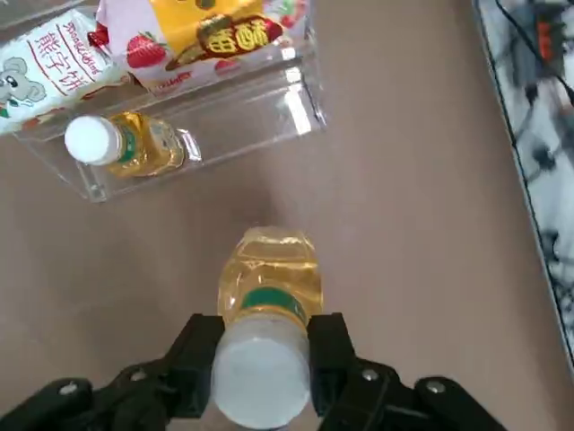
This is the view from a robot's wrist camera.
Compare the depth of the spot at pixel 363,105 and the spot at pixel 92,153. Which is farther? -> The spot at pixel 363,105, by depth.
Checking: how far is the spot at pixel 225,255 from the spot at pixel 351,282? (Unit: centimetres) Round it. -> Roughly 18 cm in a straight line.
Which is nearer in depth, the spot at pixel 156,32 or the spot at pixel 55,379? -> The spot at pixel 156,32 sits closer.
